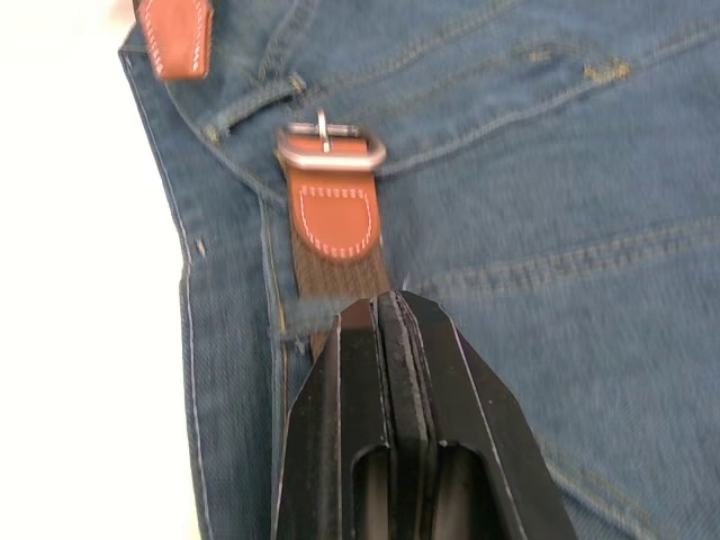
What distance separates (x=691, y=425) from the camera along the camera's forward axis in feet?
0.35

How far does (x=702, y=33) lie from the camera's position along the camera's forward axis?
0.630 feet

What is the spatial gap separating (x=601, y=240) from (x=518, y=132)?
0.05 meters

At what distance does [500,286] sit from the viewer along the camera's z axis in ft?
0.42

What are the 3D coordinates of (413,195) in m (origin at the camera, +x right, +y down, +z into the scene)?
(0.017, -0.024, 0.148)

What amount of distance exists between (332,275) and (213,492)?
2.34 inches

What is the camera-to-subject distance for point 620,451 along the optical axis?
106 mm

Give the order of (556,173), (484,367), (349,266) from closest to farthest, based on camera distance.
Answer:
(484,367), (349,266), (556,173)

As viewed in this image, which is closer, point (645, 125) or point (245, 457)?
point (245, 457)

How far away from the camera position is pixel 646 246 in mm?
139

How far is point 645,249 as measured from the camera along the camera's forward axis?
13.9 centimetres

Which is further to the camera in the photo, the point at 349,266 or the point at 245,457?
the point at 349,266

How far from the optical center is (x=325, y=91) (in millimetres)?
186

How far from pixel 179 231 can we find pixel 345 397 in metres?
0.11

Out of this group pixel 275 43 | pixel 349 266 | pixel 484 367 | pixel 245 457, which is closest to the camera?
pixel 484 367

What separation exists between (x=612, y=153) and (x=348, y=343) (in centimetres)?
14.3

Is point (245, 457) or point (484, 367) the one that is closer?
point (484, 367)

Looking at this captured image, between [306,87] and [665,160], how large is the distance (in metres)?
0.14

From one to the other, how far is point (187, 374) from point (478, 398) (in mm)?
81

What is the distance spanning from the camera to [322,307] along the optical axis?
0.12 meters

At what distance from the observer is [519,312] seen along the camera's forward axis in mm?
123

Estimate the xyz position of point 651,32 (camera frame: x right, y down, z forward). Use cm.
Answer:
(13.0, -10.5, 19.7)

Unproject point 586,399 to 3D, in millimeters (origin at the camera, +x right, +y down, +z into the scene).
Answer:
(57, 34, 112)
